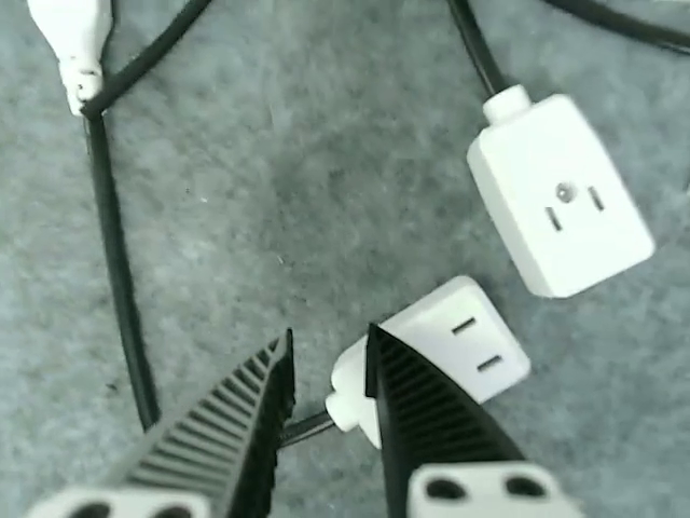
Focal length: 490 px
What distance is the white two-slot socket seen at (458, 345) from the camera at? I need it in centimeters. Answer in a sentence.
The range from the camera to the white two-slot socket seen at (458, 345) is 12.9 cm.

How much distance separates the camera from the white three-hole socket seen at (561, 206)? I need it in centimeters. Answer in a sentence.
Seen from the camera, the white three-hole socket seen at (561, 206) lies at a depth of 12.7 cm.

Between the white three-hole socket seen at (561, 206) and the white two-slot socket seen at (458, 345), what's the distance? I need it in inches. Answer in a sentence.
A straight line from the white three-hole socket seen at (561, 206) to the white two-slot socket seen at (458, 345) would be 1.8 in long.

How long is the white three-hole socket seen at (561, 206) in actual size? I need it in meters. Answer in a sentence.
Tip to tip, the white three-hole socket seen at (561, 206) measures about 0.056 m.

